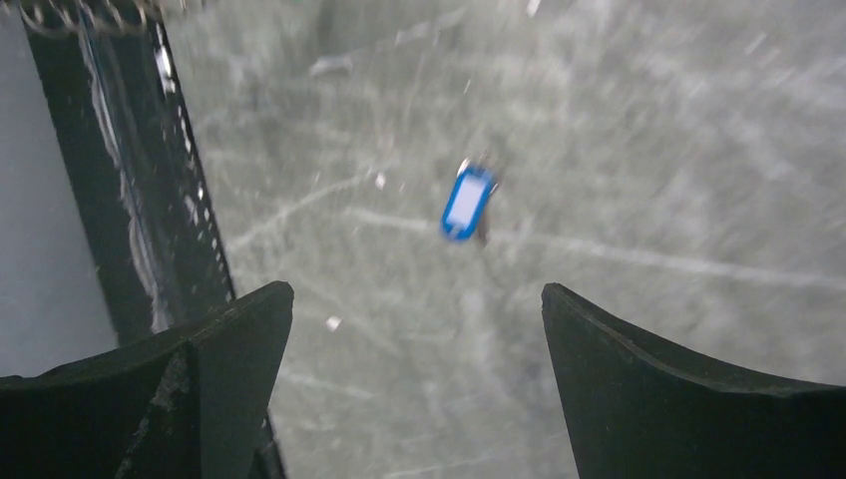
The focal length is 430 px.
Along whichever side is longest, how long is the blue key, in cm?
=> 4.9 centimetres
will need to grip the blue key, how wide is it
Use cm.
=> 2.3 centimetres
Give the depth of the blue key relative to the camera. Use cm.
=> 27.1 centimetres
